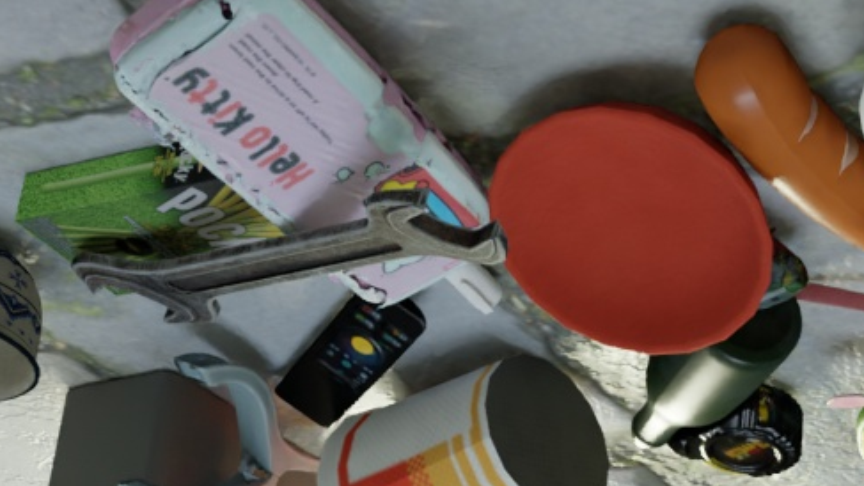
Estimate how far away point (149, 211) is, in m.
0.744
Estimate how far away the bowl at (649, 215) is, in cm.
68.1
